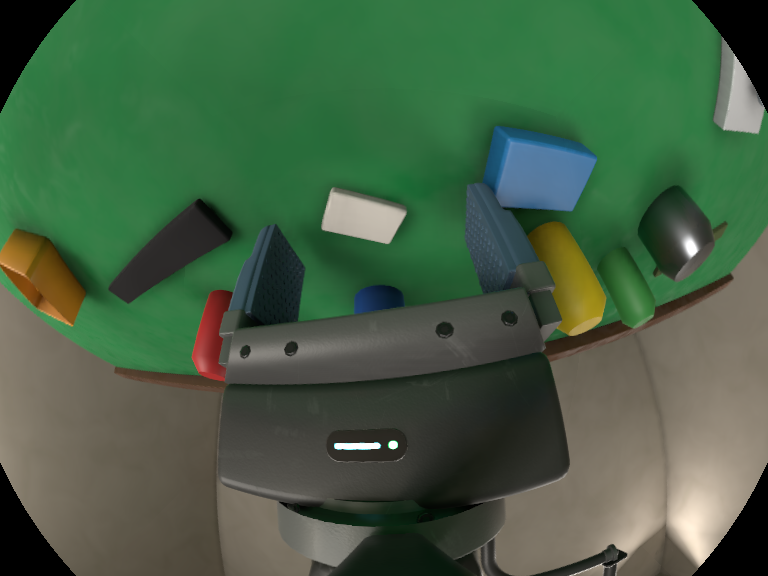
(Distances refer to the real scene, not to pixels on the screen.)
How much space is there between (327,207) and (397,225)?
0.038 m

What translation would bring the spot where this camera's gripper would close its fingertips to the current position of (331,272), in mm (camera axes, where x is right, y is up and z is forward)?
(-32, -20, 45)

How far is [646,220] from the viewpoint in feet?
0.402

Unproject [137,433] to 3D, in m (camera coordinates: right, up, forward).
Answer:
(-1.823, -1.076, 1.009)

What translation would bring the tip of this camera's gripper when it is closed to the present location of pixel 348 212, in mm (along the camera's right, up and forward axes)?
(-13, 7, -6)

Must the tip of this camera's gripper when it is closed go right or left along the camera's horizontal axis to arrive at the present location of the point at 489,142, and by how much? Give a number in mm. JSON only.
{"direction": "right", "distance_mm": 54}

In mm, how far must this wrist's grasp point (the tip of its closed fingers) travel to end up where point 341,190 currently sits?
26

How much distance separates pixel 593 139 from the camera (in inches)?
3.40

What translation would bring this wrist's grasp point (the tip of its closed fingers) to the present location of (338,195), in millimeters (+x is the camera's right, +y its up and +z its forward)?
(-17, 14, -14)

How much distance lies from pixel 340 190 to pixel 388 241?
0.041 meters

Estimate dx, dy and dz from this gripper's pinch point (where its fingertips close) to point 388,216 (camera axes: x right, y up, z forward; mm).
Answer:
(7, 6, -2)

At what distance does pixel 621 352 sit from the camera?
1539mm

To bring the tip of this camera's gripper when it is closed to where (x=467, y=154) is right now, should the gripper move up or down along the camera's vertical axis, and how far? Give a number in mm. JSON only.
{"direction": "up", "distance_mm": 32}

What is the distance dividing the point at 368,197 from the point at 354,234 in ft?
0.077

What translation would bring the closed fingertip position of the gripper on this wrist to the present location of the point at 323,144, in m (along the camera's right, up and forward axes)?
(-0.022, 0.033, -0.031)

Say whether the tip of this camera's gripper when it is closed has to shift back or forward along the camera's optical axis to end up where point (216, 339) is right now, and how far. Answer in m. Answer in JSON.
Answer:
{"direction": "forward", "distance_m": 0.030}

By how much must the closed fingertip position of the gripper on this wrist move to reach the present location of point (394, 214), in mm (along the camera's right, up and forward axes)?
(10, 7, -3)

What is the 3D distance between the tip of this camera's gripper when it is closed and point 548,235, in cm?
10.9

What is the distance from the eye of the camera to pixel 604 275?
17.2 cm

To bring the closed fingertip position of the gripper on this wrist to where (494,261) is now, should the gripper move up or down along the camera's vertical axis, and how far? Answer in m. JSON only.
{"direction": "down", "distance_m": 0.020}
